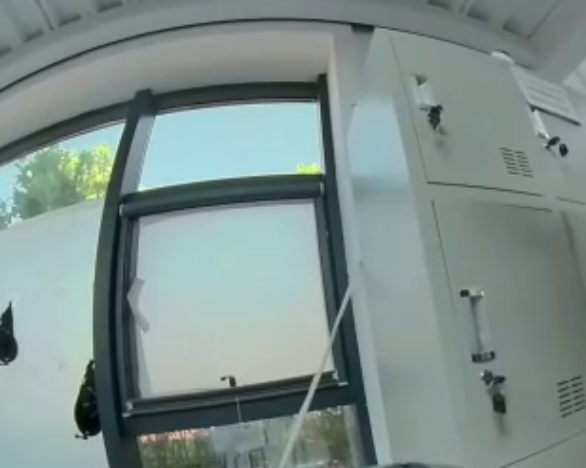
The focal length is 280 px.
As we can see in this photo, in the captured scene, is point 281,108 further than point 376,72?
Yes

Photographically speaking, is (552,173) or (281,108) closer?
(552,173)

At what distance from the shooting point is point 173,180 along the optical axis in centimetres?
138.3

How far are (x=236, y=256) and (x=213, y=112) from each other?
0.838 meters

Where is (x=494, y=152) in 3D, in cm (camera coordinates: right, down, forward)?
(34.6, -17.5, 45.1)

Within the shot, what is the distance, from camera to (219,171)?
1.383 m

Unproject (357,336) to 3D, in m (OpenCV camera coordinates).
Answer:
(0.211, 0.350, 0.935)

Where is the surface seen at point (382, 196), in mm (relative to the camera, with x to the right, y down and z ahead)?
(169, -80, 562)

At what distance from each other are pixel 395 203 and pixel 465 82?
1.104 feet

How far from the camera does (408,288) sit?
420 mm

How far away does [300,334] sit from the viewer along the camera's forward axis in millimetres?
1017

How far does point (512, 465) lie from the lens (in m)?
0.218

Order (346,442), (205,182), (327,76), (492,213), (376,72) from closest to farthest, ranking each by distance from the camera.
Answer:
1. (492,213)
2. (376,72)
3. (346,442)
4. (205,182)
5. (327,76)

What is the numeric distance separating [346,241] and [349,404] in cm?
59.3

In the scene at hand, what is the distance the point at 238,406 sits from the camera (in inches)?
34.99

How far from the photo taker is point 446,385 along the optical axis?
28.4 cm

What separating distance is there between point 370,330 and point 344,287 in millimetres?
332

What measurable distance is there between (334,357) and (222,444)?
52.3 centimetres

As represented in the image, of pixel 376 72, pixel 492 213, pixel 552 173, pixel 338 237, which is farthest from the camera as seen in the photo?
pixel 338 237

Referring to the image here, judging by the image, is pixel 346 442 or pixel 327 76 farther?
pixel 327 76

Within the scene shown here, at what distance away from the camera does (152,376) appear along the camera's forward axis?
1.000 m

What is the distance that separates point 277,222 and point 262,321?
15.71 inches

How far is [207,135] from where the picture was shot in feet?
4.916
